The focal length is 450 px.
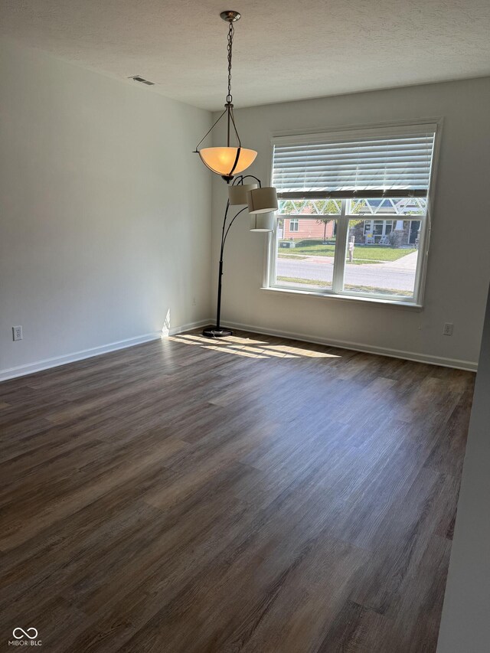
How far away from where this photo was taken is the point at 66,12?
2.97 metres

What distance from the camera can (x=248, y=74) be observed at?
4148 millimetres

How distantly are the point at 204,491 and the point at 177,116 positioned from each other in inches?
173

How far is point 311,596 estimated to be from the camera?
1.72 m

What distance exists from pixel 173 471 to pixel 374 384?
2.22 m

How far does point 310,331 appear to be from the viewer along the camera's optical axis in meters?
5.46

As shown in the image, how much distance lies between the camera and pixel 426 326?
4.67 meters

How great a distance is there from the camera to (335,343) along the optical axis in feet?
17.4

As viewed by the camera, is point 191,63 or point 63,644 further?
point 191,63

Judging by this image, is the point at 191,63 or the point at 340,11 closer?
the point at 340,11

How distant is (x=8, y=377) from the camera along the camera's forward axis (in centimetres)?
394

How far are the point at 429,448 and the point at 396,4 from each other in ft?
9.15

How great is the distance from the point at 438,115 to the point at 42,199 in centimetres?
377

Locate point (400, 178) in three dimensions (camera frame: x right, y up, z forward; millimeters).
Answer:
(1585, 1511, 4598)

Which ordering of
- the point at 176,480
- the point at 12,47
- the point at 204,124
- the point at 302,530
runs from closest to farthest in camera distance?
the point at 302,530
the point at 176,480
the point at 12,47
the point at 204,124

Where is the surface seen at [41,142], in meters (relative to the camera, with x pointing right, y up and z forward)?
(-1.76, 1.59, 3.90)

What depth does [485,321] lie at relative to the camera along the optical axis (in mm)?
736

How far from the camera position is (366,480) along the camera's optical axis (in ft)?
8.33

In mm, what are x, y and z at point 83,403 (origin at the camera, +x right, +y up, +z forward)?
(-1247, -599, 3480)

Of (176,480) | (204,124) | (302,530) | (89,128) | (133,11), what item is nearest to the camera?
(302,530)

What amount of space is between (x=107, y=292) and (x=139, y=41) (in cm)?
232

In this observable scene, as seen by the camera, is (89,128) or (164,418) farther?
(89,128)

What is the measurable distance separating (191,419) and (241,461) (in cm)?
68
